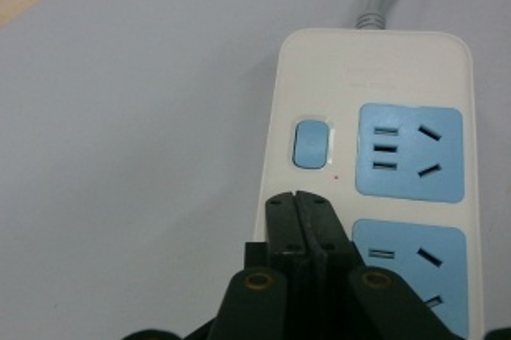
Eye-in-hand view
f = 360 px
### If you spun the picture half a turn, which of the power strip or the blue button near (309, 146) would sit higher in the frame?
The blue button.

### Reading the image line by line, starting at the top like a page of text, which of the blue button near (309, 146) or the power strip comes later?
The blue button.

